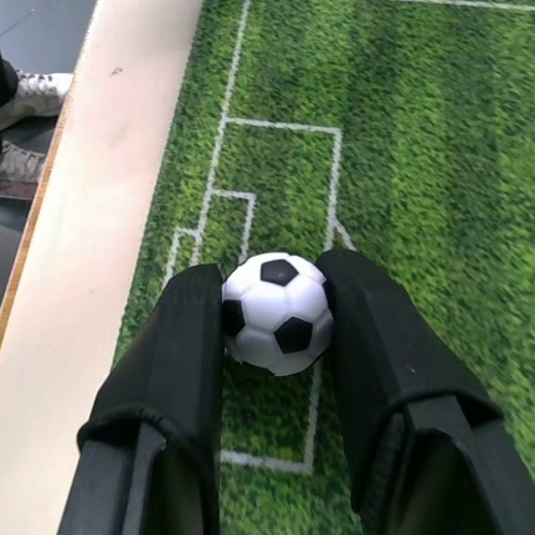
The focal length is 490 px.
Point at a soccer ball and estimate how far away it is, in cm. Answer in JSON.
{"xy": [277, 312], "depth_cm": 8.1}
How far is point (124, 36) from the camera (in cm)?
14.1
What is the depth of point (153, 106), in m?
0.131
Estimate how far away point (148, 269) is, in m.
0.111
